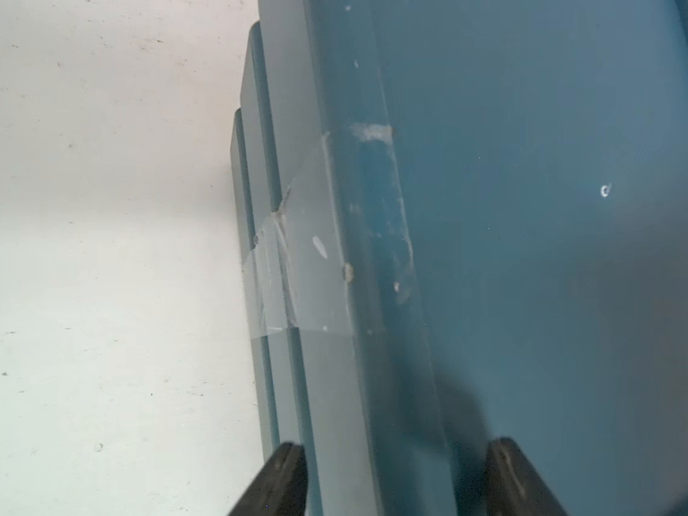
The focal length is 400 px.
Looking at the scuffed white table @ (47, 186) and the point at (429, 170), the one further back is the scuffed white table @ (47, 186).
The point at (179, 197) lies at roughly 29.6cm from the camera.
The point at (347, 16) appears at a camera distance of 9.4cm.
